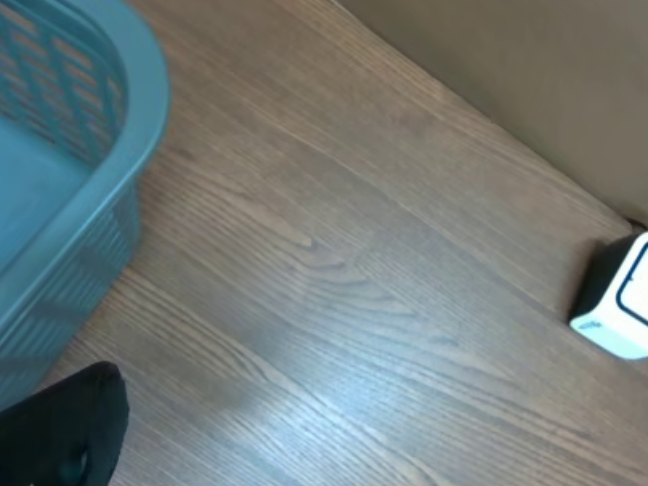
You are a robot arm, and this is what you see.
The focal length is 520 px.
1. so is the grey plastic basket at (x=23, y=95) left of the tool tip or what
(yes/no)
yes
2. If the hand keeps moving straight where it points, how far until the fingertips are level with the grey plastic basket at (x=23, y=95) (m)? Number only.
0.326
